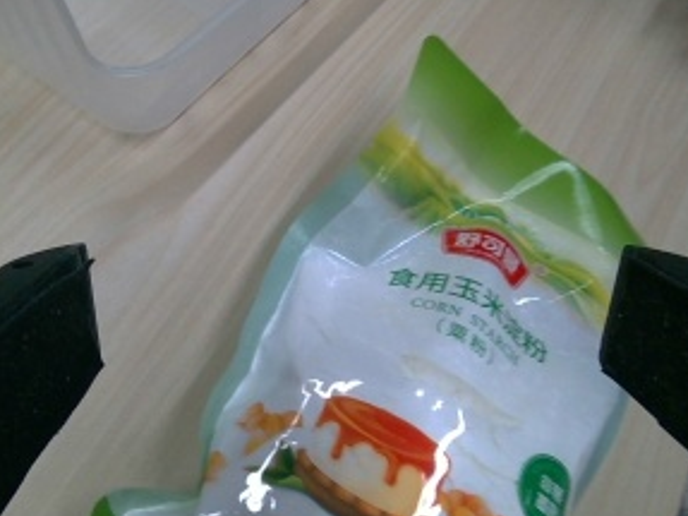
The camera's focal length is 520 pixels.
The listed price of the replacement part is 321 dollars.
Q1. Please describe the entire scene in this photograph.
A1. A plastic bag of corn starch with green and white packaging and a picture of a caramel-topped dessert lies on a light wood-grain surface. Two dark gripper jaws appear at the left and right edges. Part of a translucent plastic container is visible in the upper left corner.

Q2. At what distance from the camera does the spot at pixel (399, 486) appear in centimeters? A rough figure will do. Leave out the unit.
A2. 15

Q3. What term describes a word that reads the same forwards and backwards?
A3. Such a word is called a palindrome.

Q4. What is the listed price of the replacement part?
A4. 321 dollars

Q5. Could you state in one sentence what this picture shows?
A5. The picture shows a bag of corn starch on a wood-grain surface, viewed between two black gripper jaws.

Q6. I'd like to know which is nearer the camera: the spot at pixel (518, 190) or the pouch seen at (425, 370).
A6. pouch seen at (425, 370)

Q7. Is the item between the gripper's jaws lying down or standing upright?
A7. It is lying down on the surface.

